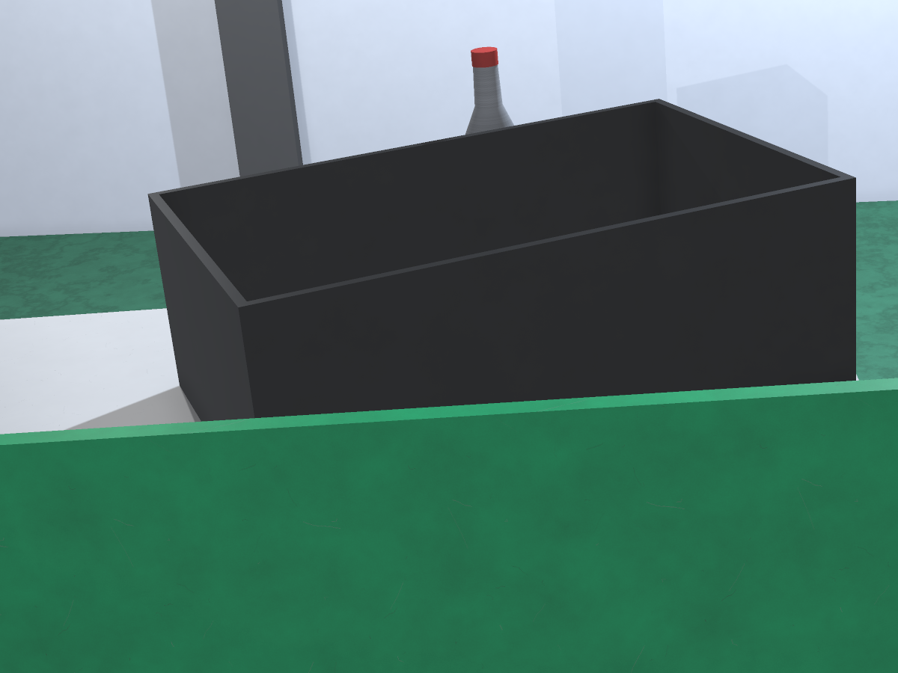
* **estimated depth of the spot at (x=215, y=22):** 4.2 metres
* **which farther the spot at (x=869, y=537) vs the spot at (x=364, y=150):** the spot at (x=364, y=150)
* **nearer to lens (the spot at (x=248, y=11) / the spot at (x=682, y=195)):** the spot at (x=682, y=195)
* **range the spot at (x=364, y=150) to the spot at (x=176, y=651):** 3.1 metres
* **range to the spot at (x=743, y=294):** 1.5 metres
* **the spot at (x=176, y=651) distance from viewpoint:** 1.3 metres
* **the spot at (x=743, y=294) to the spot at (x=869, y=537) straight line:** 0.4 metres
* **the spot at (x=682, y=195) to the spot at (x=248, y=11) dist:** 2.4 metres
